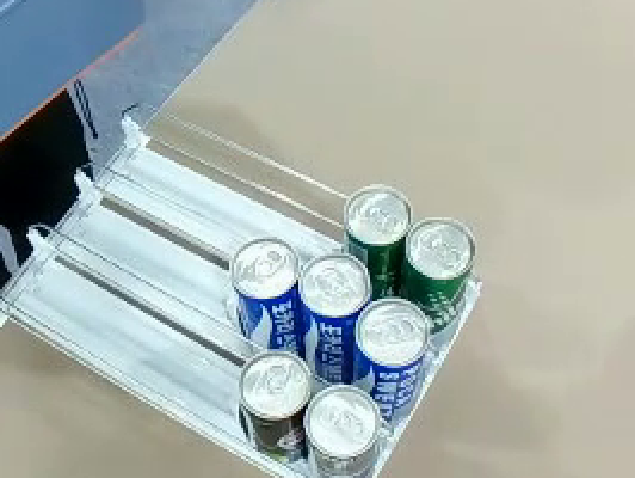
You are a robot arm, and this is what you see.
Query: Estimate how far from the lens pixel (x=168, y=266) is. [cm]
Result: 77.4 cm
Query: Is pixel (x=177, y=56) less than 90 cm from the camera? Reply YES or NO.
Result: NO
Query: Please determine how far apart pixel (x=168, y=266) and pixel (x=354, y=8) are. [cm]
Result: 37.1 cm
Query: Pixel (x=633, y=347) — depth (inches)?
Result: 28.7 in
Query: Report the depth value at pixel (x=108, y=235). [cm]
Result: 79.1 cm
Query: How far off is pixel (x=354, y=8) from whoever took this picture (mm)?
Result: 936 mm
